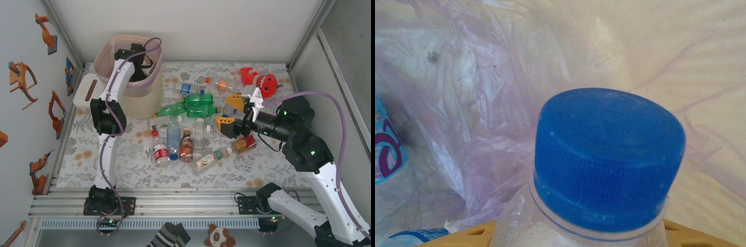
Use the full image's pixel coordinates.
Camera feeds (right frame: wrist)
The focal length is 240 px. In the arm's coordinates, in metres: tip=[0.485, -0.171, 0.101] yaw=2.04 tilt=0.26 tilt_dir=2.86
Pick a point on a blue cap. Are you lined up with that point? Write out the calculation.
Blue cap: at (609, 159)
Spot straight below the gripper: (550, 160)
Error right in the picture ≈ 0.002 m
Error up in the picture ≈ 0.040 m
Picture right, in the arm's axes = (cos(yaw), sin(yaw)) = (cos(2.04), sin(2.04)) = (-0.452, 0.892)
Picture up, in the arm's axes = (-sin(yaw), cos(yaw)) = (-0.892, -0.452)
Move = error right × picture right + error up × picture up = 0.002 × (-0.452, 0.892) + 0.040 × (-0.892, -0.452) = (-0.037, -0.016) m
Target = tip + move = (0.485, -0.171) + (-0.037, -0.016) = (0.448, -0.187) m
Length of the move = √((-0.037)² + (-0.016)²) = 0.040 m
Lined up (within 0.02 m)? 0.040 ≥ 0.02, so no
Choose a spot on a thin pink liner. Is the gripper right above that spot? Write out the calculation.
Thin pink liner: at (495, 84)
Spot straight below the gripper: (550, 160)
Error right in the picture ≈ -0.032 m
Error up in the picture ≈ 0.053 m
Picture right, in the arm's axes = (cos(yaw), sin(yaw)) = (cos(2.04), sin(2.04)) = (-0.452, 0.892)
Picture up, in the arm's axes = (-sin(yaw), cos(yaw)) = (-0.892, -0.452)
Move = error right × picture right + error up × picture up = -0.032 × (-0.452, 0.892) + 0.053 × (-0.892, -0.452) = (-0.033, -0.053) m
Target = tip + move = (0.485, -0.171) + (-0.033, -0.053) = (0.452, -0.224) m
Length of the move = √((-0.033)² + (-0.053)²) = 0.062 m
Lined up (within 0.02 m)? 0.062 ≥ 0.02, so no
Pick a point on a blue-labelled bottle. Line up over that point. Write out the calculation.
Blue-labelled bottle: at (383, 146)
Spot straight below the gripper: (550, 160)
Error right in the picture ≈ -0.086 m
Error up in the picture ≈ 0.025 m
Picture right, in the arm's axes = (cos(yaw), sin(yaw)) = (cos(2.04), sin(2.04)) = (-0.452, 0.892)
Picture up, in the arm's axes = (-sin(yaw), cos(yaw)) = (-0.892, -0.452)
Move = error right × picture right + error up × picture up = -0.086 × (-0.452, 0.892) + 0.025 × (-0.892, -0.452) = (0.017, -0.088) m
Target = tip + move = (0.485, -0.171) + (0.017, -0.088) = (0.502, -0.259) m
Length of the move = √(0.017² + (-0.088)²) = 0.090 m
Lined up to begin with (within 0.02 m)? 0.090 ≥ 0.02, so no
